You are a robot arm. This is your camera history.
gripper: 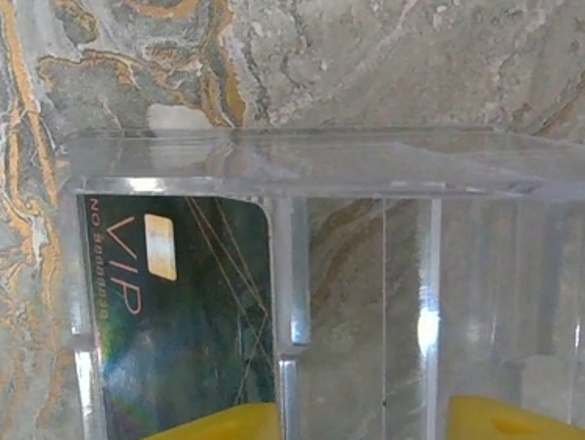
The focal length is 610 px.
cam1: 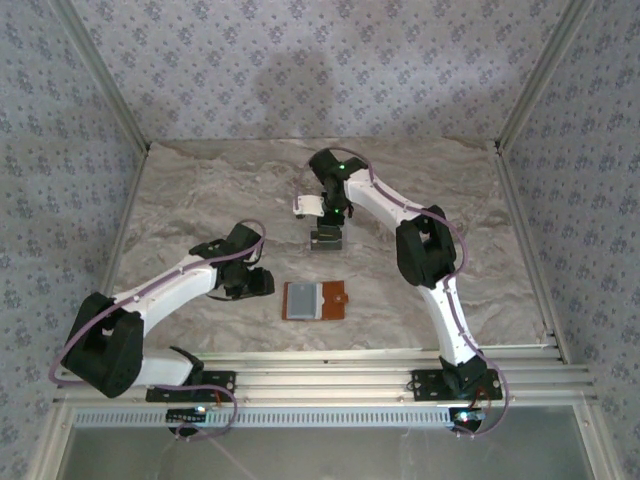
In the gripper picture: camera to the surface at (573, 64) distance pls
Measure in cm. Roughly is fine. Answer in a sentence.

The surface at (573, 64) appears at a camera distance of 13 centimeters.

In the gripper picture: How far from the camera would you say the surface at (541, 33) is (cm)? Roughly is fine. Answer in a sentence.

The camera depth at the surface at (541, 33) is 12 centimeters.

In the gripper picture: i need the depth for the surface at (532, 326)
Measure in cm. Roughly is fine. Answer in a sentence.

The surface at (532, 326) has a depth from the camera of 14 centimeters.

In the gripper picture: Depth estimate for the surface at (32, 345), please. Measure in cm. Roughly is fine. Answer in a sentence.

The surface at (32, 345) sits 14 centimeters from the camera.

